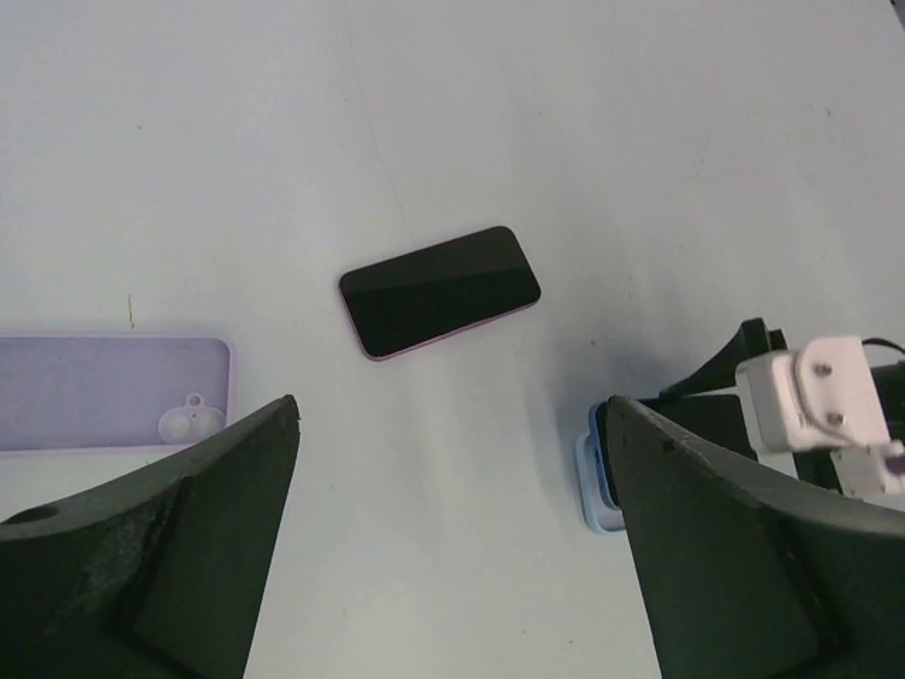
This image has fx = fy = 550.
Could a parallel gripper set to 10 centimetres close around the phone @ x=410, y=300? Yes or no? Answer: yes
As seen in the photo, which lies farther from the camera: the phone @ x=410, y=300 or the lilac case? Answer: the phone
how far away is the phone @ x=410, y=300 from the lilac case @ x=118, y=389
(in centimeters) Roughly is fine. Say it as you would aloud. Answer: twenty centimetres
What's the overall length of the phone @ x=410, y=300? (in centimeters) Roughly is fine. Say it as you would aloud. Answer: fifteen centimetres
